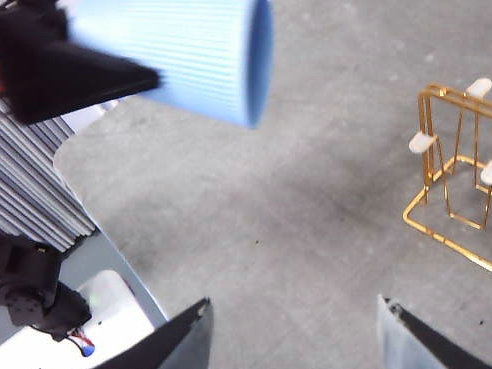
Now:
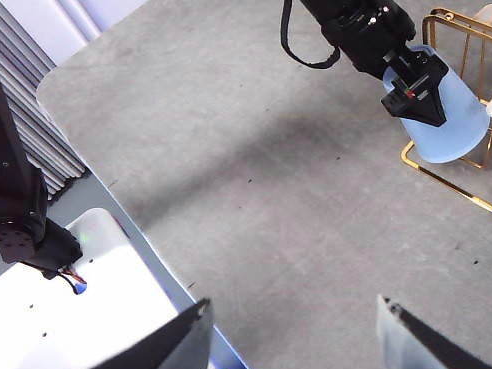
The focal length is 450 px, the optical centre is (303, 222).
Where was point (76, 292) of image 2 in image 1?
[84, 354]
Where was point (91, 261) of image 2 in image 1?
[100, 323]
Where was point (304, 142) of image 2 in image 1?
[309, 204]
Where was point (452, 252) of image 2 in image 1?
[457, 312]
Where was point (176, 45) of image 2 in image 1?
[188, 115]
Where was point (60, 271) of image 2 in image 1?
[69, 334]
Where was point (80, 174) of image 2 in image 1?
[90, 232]
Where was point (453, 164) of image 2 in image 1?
[454, 225]
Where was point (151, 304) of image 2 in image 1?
hidden
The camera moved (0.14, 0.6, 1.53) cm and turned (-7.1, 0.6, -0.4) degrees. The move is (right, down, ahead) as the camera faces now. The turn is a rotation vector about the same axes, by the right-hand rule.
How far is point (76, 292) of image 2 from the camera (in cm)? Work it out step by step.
Same point in image 1: (84, 354)
Lens distortion: small
Without the rotation = (84, 354) rotated by (7.1, -0.6, 0.4) degrees = (84, 294)
Shift in x = 84 - 76 = 8 px, too small to triangulate
Depth by eye ≈ 57.0 cm
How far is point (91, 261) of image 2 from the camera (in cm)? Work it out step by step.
Same point in image 1: (100, 323)
Lens distortion: small
Without the rotation = (100, 323) rotated by (7.1, -0.6, 0.4) degrees = (98, 265)
Shift in x = 98 - 91 = 7 px, too small to triangulate
Depth by eye ≈ 59.0 cm
